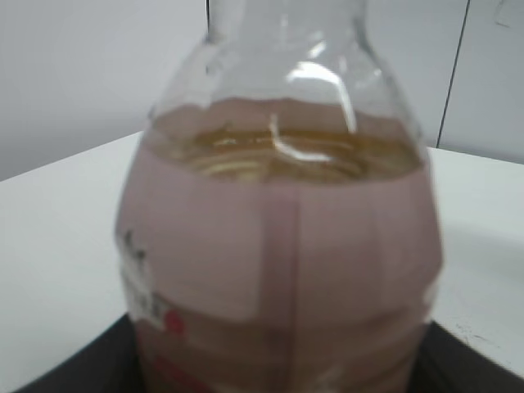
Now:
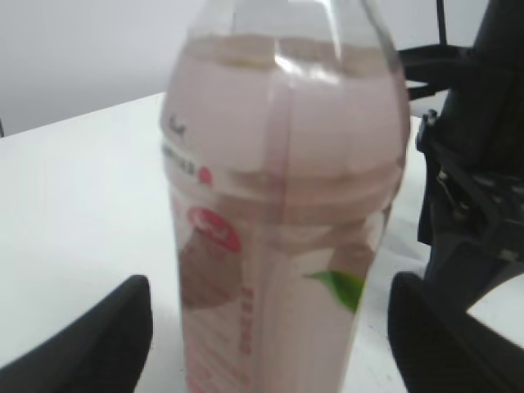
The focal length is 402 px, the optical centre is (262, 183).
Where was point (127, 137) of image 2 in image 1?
[91, 186]
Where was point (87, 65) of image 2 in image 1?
[45, 110]
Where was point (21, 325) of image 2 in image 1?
out of view
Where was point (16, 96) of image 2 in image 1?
out of view
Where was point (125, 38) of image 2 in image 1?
[86, 80]
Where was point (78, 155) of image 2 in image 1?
[36, 212]
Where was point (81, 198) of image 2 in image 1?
[39, 264]
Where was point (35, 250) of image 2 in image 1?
out of view
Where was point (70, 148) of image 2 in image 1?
[27, 205]
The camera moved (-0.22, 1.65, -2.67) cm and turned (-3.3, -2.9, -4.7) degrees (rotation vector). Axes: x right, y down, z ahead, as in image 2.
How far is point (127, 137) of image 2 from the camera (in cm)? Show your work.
Match in image 1: (91, 186)
Lens distortion: small
Without the rotation = (91, 186) rotated by (3.3, 2.9, 4.7) degrees = (115, 150)
Shift in y = 150 - 137 = 13 px
Pixels from centre = 150 - 183 = -33 px
Depth = (focal length * move down - pixels from centre * move ahead) / shift = (402 * 1.65 - (-33) * (-2.67)) / 13 = (663.3 - 88.11) / 13 = 575.19 / 13 = 44.2 cm
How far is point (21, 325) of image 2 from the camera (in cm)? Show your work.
Match in image 1: out of view, so can't triangulate
Depth by eye ≈ 21.8 cm
